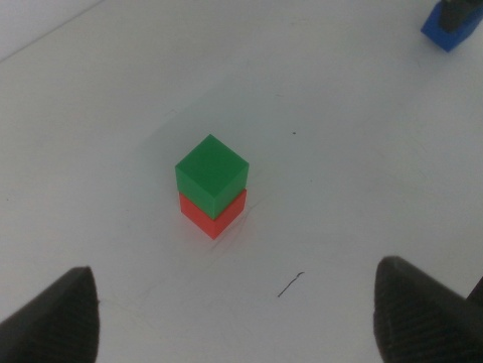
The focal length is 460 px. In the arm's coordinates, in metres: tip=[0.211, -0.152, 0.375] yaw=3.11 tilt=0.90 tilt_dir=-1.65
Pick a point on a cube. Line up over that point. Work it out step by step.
Cube: at (211, 171)
Where the gripper would land: below the image
Error right in the image ≈ -0.004 m
Error up in the image ≈ 0.185 m
Image right, in the arm's axes = (cos(yaw), sin(yaw)) = (cos(3.11), sin(3.11)) = (-1.000, 0.032)
Image up, in the arm's axes = (-sin(yaw), cos(yaw)) = (-0.032, -1.000)
Move = error right × image right + error up × image up = -0.004 × (-1.000, 0.032) + 0.185 × (-0.032, -1.000) = (-0.002, -0.185) m
Goal = tip + move = (0.211, -0.152) + (-0.002, -0.185) = (0.209, -0.337) m
Length of the move = √((-0.002)² + (-0.185)²) = 0.185 m
Lined up before the move (within 0.02 m)? 0.185 ≥ 0.02, so no
